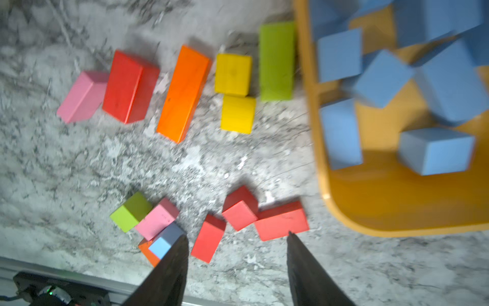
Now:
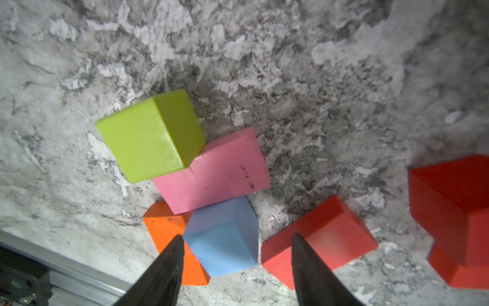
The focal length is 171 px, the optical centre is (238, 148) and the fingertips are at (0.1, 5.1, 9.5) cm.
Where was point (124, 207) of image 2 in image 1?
[132, 244]
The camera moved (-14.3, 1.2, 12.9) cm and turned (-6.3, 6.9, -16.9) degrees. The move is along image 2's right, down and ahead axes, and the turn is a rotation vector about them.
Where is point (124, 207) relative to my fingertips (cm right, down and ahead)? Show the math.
Match in image 1: (132, 244)
Lens distortion: small, but non-square pixels can throw off triangulation
Depth ≈ 12.9 cm
Right of the camera ≈ -8.6 cm
Down from the camera ≈ 4.2 cm
Offset = (right, down, depth) − fingertips = (-8.6, 4.2, 12.9) − (0.1, 5.1, 9.5) = (-8.7, -0.9, 3.4) cm
Between the fingers? no
